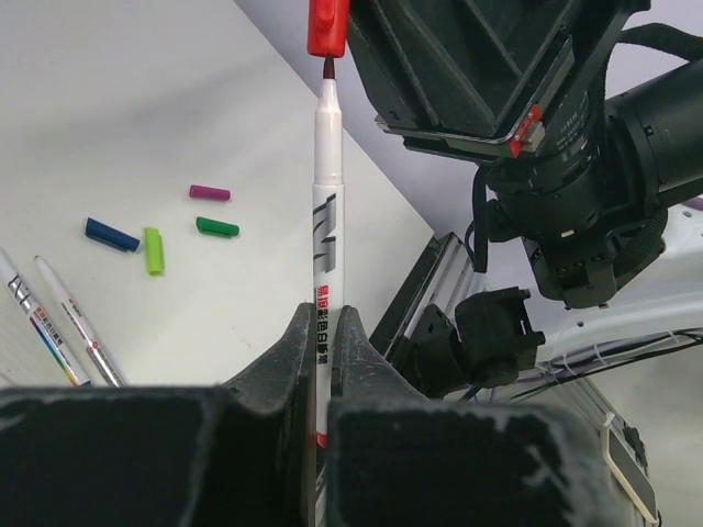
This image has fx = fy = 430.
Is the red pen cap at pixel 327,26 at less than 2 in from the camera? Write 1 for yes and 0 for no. 0
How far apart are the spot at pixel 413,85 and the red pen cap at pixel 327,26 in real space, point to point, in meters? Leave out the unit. 0.040
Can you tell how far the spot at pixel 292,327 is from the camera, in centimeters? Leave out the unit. 11.9
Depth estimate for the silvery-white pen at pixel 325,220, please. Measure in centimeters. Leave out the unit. 12.6
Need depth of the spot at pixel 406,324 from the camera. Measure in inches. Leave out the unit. 21.4
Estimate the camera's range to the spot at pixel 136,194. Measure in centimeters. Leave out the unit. 38.3
